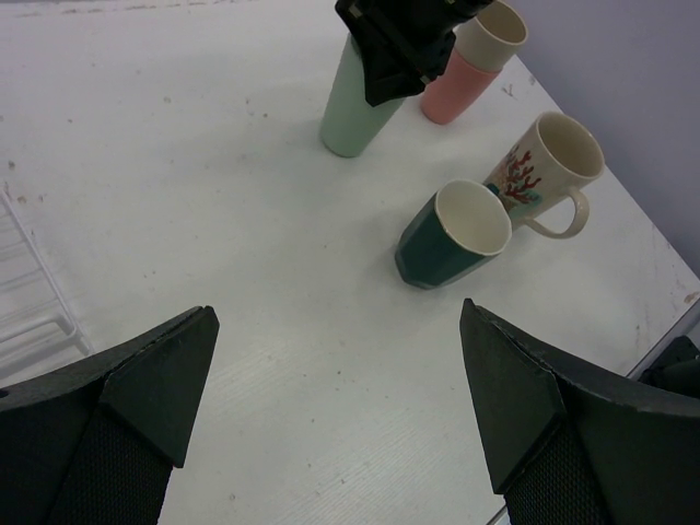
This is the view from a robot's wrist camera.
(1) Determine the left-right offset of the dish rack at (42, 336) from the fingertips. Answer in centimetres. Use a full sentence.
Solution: Laterally, the dish rack at (42, 336) lies away from the gripper tips by 23.9 cm left.
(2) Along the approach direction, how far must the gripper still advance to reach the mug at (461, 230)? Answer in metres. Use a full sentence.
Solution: Along where the gripper points, the separation between its tips and the mug at (461, 230) is 0.211 m.
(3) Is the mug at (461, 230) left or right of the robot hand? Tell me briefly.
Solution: The mug at (461, 230) is positioned to the gripper's right.
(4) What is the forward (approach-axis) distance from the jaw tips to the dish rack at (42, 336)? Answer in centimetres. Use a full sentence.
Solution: Looking down the gripper's axis, the fingertips are behind the dish rack at (42, 336) by 10.1 cm.
